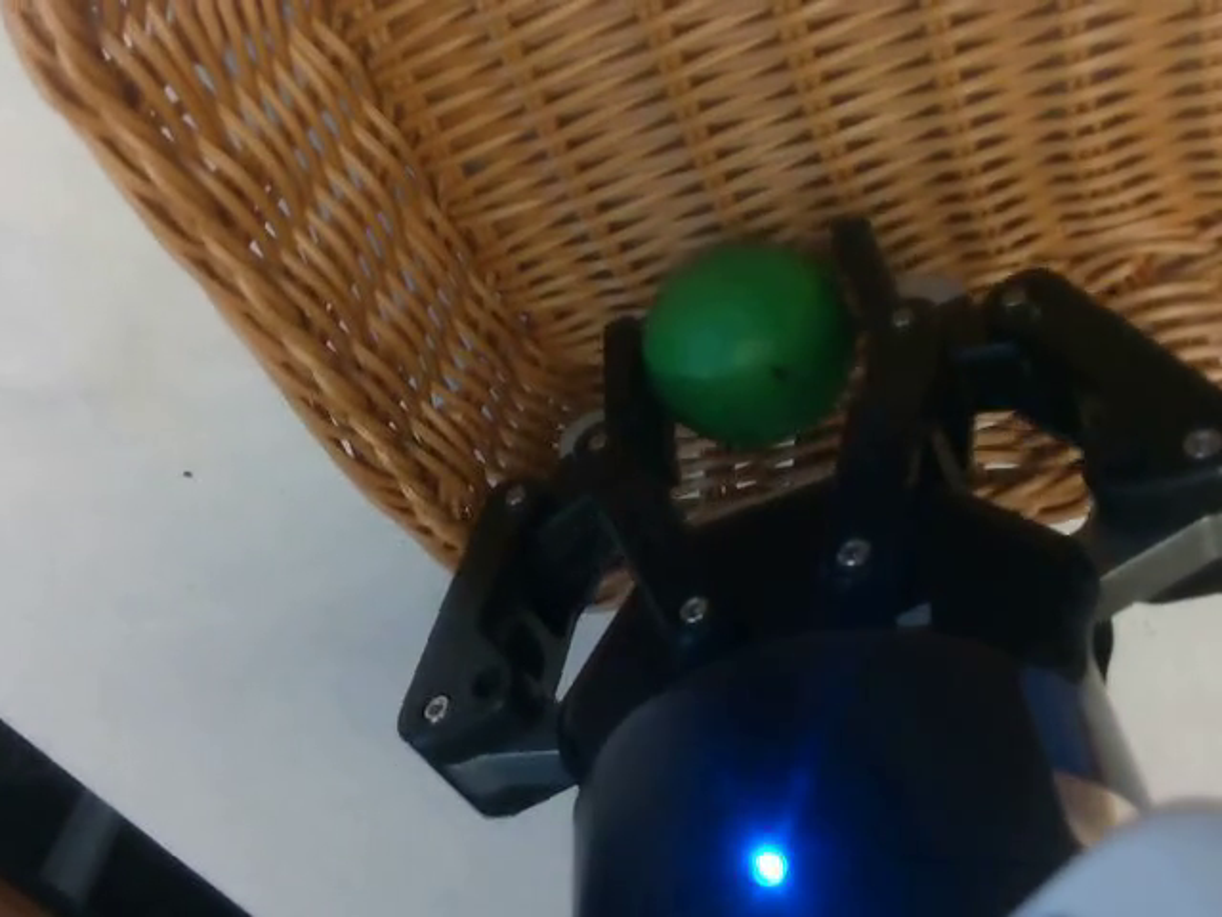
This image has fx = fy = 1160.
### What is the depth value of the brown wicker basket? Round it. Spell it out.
Twenty-six centimetres.

